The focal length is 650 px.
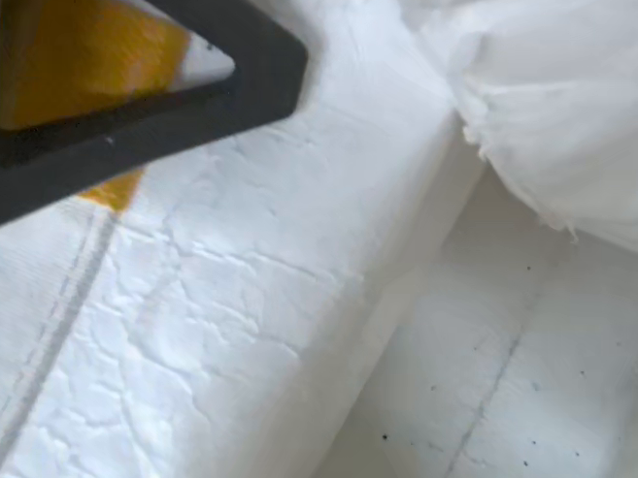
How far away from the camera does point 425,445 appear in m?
0.251

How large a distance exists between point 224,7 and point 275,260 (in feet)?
0.159

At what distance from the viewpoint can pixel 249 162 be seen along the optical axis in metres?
0.142

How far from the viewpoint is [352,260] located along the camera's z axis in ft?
0.460

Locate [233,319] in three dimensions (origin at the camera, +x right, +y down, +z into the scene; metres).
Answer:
(-0.018, 0.016, 0.135)

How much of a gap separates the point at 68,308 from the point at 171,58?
0.175 ft

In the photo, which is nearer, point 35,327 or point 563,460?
point 35,327

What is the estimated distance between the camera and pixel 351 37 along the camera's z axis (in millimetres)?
139

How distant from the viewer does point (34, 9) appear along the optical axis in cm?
11.9

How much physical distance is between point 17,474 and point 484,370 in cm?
17.4

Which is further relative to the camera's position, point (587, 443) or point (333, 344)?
point (587, 443)

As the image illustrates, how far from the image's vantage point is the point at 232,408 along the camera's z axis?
13.3 cm

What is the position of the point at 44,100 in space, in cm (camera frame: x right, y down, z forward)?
(-5.4, -2.5, 12.5)

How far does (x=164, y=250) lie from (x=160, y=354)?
0.067ft

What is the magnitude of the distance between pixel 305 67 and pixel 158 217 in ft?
0.142

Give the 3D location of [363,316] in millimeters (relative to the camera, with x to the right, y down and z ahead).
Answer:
(10, 16, 143)

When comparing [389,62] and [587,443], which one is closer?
[389,62]

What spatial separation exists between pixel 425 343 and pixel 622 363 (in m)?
0.070

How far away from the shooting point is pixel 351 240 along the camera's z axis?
14.1 centimetres

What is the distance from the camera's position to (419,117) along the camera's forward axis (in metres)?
0.142

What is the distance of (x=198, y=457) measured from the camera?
13.1 cm
